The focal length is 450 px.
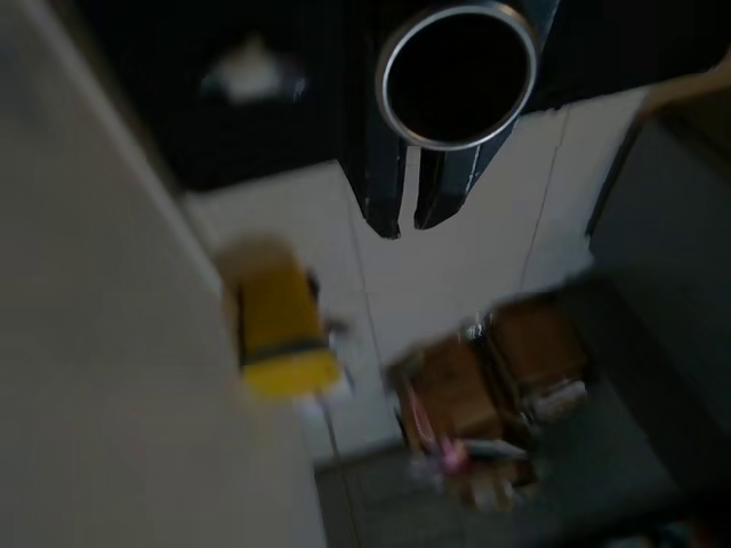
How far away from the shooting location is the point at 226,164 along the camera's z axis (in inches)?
34.78

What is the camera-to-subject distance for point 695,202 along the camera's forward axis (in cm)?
93.9

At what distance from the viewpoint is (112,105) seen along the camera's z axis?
700mm

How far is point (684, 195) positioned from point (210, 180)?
3.247ft

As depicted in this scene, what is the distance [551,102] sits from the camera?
891 mm

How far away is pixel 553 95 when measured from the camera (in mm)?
886

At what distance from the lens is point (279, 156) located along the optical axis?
0.90 metres

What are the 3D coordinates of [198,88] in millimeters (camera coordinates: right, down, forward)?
(-280, -317, 764)

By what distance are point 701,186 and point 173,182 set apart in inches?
41.49

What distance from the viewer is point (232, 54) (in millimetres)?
692

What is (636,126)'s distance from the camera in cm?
107.5

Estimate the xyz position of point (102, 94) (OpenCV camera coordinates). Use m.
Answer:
(-0.387, -0.270, 0.669)

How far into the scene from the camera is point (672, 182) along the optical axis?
98.6cm

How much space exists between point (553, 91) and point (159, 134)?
2.446ft

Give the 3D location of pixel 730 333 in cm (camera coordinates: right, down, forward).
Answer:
(76.1, 12.0, 93.5)
